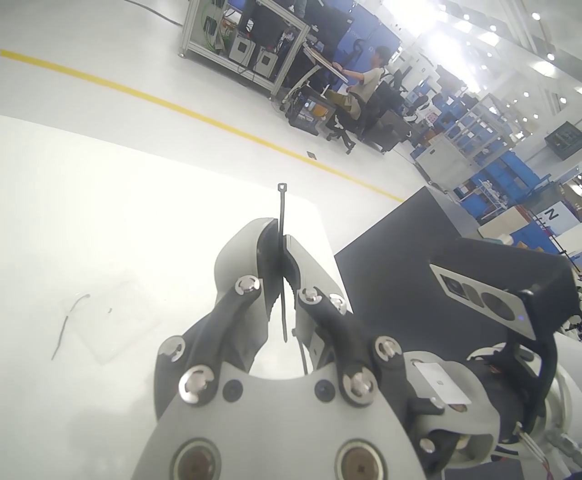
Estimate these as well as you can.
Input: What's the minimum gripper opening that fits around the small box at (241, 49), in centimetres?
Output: About 24.7 centimetres.
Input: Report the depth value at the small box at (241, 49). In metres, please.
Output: Roughly 2.439 metres.
